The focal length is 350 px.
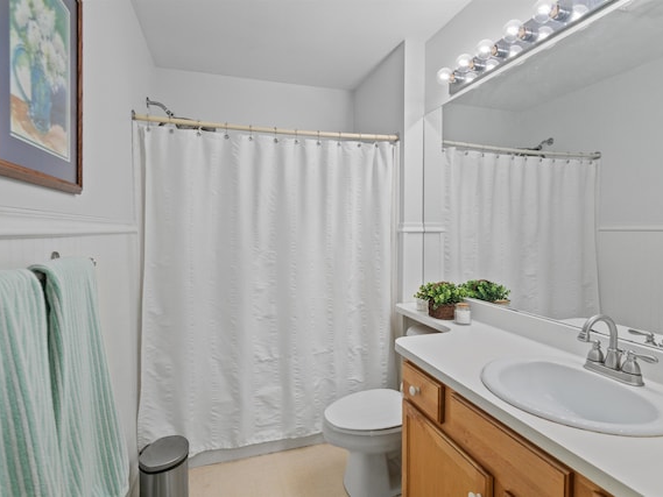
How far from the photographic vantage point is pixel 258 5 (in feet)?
5.96

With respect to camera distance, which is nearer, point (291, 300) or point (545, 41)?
point (545, 41)

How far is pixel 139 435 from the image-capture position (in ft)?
6.13

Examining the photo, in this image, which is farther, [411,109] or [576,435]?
[411,109]

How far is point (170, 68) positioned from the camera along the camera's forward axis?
247 centimetres

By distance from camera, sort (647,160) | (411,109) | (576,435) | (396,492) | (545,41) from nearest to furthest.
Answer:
(576,435)
(647,160)
(545,41)
(396,492)
(411,109)

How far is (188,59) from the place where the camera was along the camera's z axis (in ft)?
7.72

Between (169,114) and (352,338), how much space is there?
170 centimetres

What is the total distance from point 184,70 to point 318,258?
1.67 metres

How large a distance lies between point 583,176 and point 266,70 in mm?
2103

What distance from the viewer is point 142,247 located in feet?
6.16

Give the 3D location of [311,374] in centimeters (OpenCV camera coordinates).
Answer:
(-12, 76, 212)

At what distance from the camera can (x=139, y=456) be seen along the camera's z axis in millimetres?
1672

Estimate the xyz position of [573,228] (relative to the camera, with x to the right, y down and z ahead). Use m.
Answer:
(0.95, -0.08, 1.34)

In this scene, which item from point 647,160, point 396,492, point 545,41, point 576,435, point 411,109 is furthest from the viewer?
point 411,109

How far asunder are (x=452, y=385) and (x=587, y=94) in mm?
1157

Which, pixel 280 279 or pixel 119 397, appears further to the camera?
pixel 280 279

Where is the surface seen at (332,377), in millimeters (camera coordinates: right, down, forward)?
(10, 802, 2171)

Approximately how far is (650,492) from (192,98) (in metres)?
2.89

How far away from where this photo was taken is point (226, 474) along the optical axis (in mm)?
1944

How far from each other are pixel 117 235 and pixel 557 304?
6.18 feet

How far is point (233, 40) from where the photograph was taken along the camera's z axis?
2.12 meters

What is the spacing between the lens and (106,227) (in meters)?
1.39
